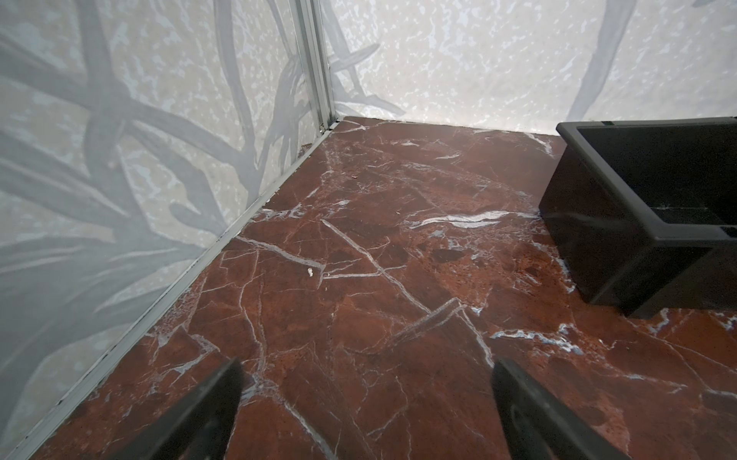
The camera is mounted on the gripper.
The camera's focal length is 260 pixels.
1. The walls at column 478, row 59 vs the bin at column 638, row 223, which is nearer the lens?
The bin, by the look of it.
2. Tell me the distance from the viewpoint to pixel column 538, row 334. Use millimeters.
Maybe 177 mm.
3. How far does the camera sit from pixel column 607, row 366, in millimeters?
Roughly 161 mm.
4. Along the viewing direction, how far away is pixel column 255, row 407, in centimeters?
It's about 16.1 cm away.
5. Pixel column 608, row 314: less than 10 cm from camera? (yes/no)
No.
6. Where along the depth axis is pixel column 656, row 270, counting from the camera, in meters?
Somewhere near 0.150 m.
